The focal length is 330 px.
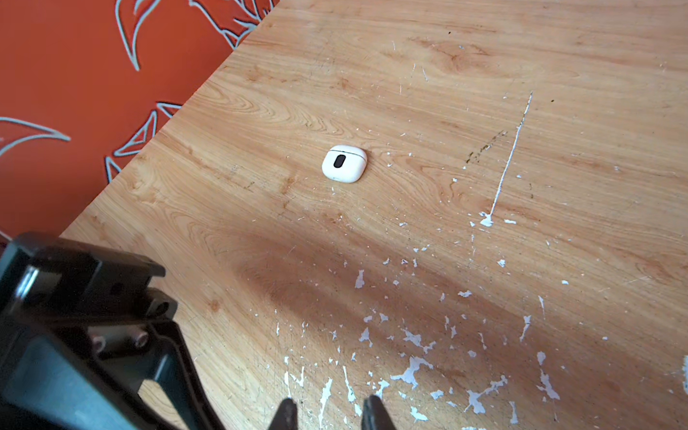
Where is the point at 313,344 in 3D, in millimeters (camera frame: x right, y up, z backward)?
(-31, -121, -320)

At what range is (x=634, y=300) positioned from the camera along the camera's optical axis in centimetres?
27.1

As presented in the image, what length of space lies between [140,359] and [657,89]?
0.51 meters

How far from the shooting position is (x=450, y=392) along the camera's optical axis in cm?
27.0

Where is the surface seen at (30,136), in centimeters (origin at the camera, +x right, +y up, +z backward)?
(-49.1, 11.4, -49.3)

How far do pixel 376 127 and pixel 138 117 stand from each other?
0.47 meters

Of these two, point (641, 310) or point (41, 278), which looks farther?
point (641, 310)

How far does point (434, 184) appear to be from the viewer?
37.6 centimetres

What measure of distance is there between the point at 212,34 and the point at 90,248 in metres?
0.68

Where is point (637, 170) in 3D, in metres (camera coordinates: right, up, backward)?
(0.278, 0.039, -0.324)

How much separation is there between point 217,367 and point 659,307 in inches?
15.58

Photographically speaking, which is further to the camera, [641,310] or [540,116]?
[540,116]

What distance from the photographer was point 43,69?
482 mm

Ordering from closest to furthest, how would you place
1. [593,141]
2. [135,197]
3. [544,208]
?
[544,208]
[593,141]
[135,197]

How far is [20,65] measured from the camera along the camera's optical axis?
460 mm

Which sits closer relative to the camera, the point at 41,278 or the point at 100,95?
the point at 41,278

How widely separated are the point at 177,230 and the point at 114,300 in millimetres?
343

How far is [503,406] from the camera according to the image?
0.843 ft

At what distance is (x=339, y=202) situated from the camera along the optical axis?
39.9cm

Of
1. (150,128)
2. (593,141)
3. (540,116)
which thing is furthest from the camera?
(150,128)

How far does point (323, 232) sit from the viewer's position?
0.39 m

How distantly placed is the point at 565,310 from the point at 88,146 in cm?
72.1

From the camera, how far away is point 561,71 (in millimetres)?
408
